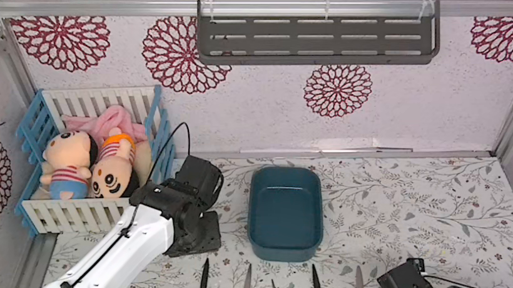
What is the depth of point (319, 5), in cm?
94.7
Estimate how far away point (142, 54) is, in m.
1.06
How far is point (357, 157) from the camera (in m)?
1.25
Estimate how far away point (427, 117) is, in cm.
122.2
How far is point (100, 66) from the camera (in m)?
1.08
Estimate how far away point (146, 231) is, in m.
0.57
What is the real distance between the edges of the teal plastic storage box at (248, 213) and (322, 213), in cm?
17.6
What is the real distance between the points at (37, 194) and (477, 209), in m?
1.04
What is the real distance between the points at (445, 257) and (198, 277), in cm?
55.1
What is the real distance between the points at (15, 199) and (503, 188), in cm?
116.6
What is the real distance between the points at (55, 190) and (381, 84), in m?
0.81
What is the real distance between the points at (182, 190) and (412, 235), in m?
0.62
